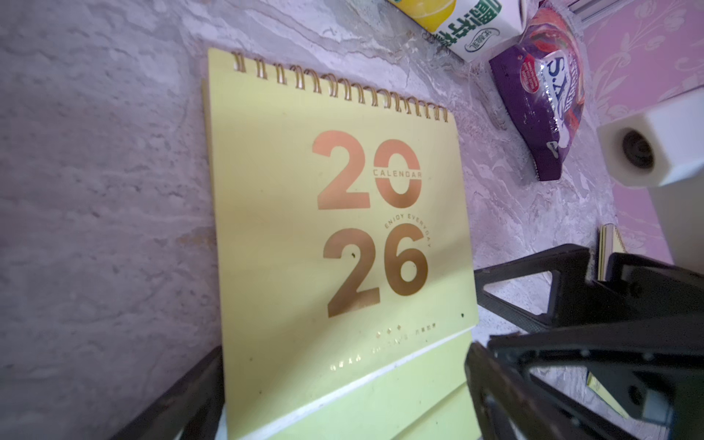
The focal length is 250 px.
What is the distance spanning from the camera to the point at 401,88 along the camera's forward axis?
0.166 m

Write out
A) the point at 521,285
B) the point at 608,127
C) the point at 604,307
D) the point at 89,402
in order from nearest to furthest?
the point at 89,402
the point at 608,127
the point at 604,307
the point at 521,285

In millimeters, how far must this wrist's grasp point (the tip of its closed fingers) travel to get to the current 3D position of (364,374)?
26

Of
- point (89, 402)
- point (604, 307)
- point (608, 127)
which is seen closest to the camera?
point (89, 402)

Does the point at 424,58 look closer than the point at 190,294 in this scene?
No

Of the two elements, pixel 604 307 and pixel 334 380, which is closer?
pixel 334 380

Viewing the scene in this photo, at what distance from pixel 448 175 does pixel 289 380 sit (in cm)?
13.8

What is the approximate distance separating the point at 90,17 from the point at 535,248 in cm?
34.0

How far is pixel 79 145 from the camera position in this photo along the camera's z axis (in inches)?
3.21

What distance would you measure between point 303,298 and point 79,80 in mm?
105

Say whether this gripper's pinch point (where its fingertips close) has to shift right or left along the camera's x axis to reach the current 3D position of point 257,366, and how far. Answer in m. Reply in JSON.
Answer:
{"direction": "left", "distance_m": 0.034}

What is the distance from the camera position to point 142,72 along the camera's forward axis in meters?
0.092

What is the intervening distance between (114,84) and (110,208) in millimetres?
42

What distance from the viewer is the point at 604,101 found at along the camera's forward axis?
18.46 inches

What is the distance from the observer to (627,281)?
0.148 meters

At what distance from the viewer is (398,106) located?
142 mm

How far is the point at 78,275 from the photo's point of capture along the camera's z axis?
79mm

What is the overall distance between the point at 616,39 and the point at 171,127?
70.0cm

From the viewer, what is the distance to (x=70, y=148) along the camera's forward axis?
0.080 m

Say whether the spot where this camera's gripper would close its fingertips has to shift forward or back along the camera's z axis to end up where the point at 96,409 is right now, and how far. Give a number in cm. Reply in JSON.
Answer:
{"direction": "back", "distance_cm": 1.7}

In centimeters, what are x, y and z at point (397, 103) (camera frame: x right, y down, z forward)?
(2.8, -6.1, 14.2)

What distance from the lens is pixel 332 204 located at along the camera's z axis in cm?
11.3

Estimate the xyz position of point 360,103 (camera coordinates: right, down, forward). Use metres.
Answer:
(0.006, -0.055, 0.128)

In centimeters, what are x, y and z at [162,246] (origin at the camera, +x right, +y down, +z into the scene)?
(-6.9, 1.0, 9.1)

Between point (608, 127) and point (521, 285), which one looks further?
point (521, 285)

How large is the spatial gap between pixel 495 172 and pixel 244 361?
23.3 centimetres

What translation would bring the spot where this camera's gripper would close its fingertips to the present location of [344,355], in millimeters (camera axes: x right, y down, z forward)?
(-2, 7, 14)
